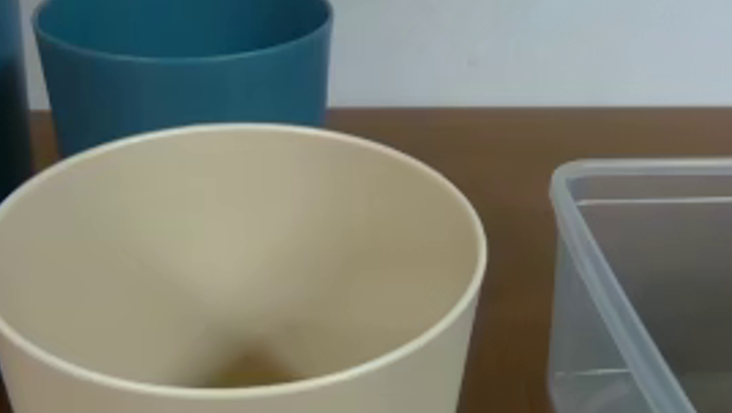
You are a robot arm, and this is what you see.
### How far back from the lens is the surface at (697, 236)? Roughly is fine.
About 14 inches

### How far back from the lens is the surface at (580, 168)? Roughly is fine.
About 13 inches

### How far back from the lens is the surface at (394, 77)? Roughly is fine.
About 25 inches

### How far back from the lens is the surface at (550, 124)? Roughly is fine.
About 25 inches

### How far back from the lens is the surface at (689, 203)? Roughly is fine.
About 14 inches

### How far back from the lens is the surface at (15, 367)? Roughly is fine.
About 6 inches

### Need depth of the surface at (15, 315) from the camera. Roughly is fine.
About 6 inches

